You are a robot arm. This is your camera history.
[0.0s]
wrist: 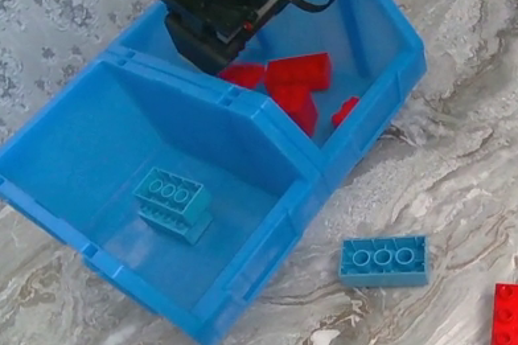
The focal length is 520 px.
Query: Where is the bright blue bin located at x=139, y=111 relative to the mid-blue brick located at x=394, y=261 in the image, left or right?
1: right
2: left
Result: 2
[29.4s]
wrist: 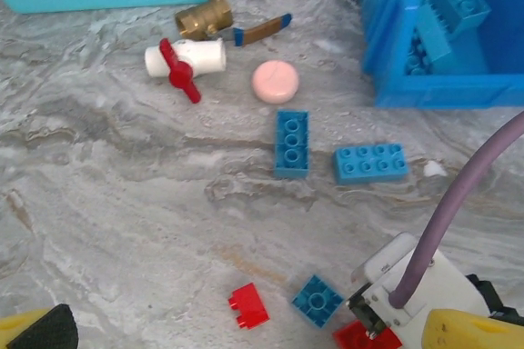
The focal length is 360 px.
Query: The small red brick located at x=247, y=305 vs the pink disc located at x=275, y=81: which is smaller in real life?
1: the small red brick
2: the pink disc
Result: 1
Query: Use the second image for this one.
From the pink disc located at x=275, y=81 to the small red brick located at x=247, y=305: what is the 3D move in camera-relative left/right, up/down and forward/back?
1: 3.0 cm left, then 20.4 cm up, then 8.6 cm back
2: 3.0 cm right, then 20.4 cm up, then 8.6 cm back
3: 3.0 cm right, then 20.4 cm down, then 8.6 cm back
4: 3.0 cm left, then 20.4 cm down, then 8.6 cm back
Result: 4
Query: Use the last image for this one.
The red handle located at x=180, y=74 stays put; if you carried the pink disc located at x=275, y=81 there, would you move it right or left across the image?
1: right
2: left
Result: 2
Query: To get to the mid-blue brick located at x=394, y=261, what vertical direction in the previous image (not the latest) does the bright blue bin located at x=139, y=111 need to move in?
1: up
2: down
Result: 2
